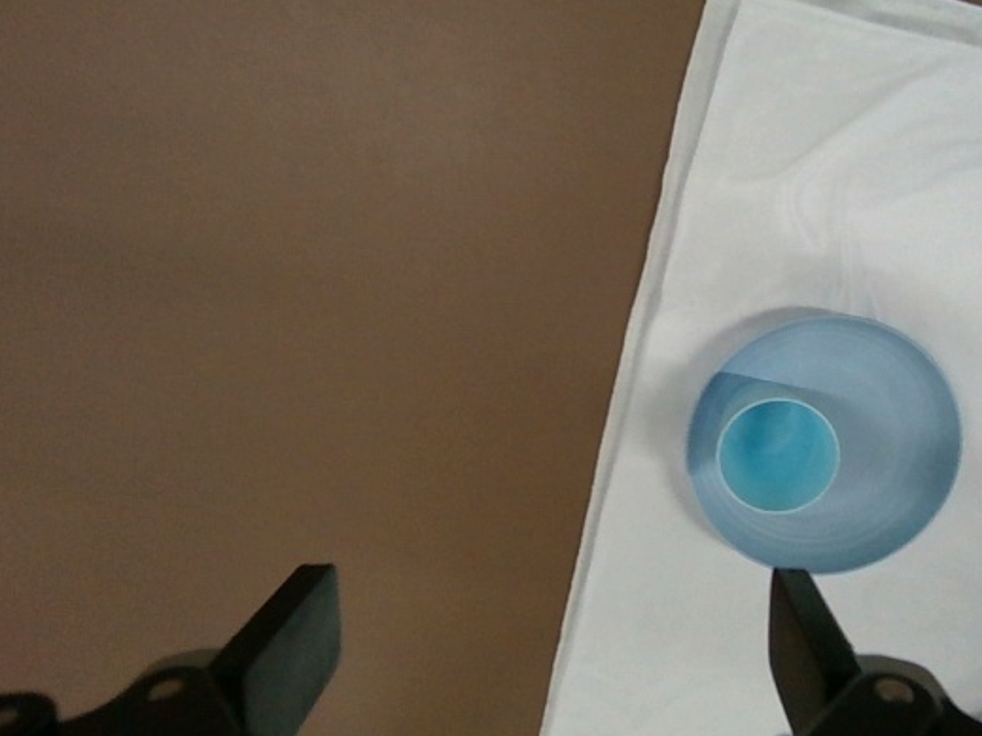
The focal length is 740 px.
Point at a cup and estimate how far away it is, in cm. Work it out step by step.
Pixel: (778, 449)
Edge pixels: (718, 456), (839, 456)
Apparent size = 839 - 718 = 121 px
Actual size ~ 9.1 cm
Distance from the camera = focal length * actual size / apparent size = 740 * 9.1 / 121 = 55.7 cm
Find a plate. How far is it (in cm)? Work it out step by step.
Pixel: (901, 441)
Edge pixels: (707, 520), (940, 372)
Apparent size = sqrt((940 - 707)**2 + (520 - 372)**2) = 276 px
Actual size ~ 20.1 cm
Distance from the camera = focal length * actual size / apparent size = 740 * 20.1 / 276 = 53.9 cm
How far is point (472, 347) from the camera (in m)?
0.55
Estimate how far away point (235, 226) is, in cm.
53.2
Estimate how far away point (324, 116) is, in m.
0.52
